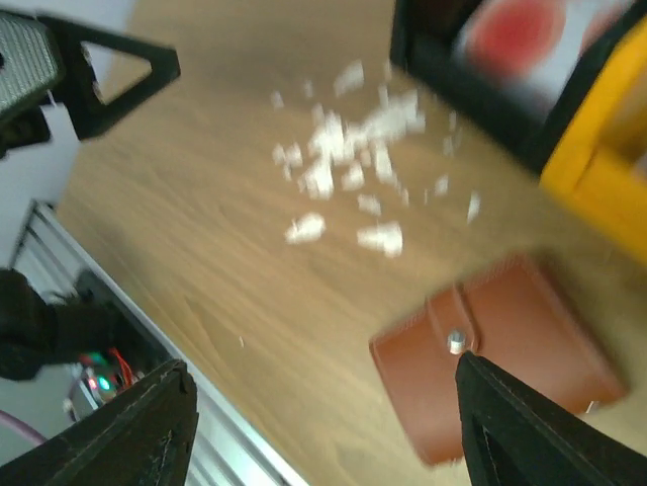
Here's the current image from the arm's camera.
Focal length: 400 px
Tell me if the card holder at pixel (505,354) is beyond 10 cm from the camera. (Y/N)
Y
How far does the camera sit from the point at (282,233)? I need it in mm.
314 mm
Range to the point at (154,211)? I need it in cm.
41.9 cm
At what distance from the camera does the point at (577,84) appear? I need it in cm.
15.3 cm
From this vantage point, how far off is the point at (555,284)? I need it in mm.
199 mm
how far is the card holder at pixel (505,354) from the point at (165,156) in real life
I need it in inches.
14.9 in
